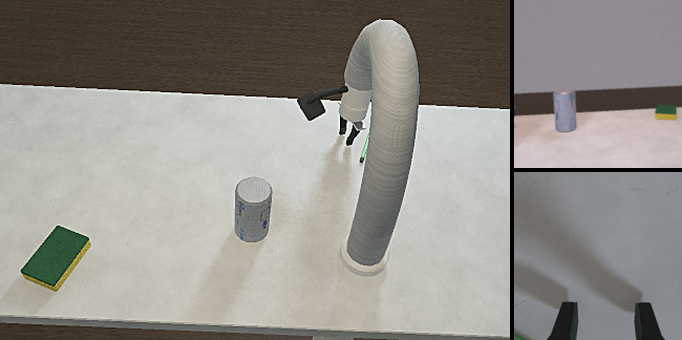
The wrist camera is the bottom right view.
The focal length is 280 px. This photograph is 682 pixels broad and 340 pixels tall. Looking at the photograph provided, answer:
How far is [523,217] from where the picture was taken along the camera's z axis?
12.3 cm

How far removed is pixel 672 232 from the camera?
122mm

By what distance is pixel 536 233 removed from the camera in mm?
126

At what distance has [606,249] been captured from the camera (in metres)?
0.128

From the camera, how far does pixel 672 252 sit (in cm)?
12.7

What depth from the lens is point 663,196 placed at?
0.375ft
